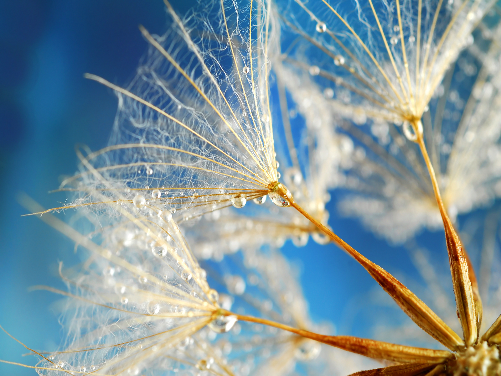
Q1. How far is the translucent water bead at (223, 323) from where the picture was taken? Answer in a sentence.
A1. The image puts the translucent water bead at (223, 323) at a depth of 33 millimeters.

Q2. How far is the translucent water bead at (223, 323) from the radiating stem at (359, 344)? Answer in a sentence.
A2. The translucent water bead at (223, 323) and the radiating stem at (359, 344) are 10 millimeters apart.

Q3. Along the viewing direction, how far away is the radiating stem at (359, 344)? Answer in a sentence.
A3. The image puts the radiating stem at (359, 344) at a depth of 29 millimeters.

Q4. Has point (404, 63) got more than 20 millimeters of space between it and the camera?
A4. yes

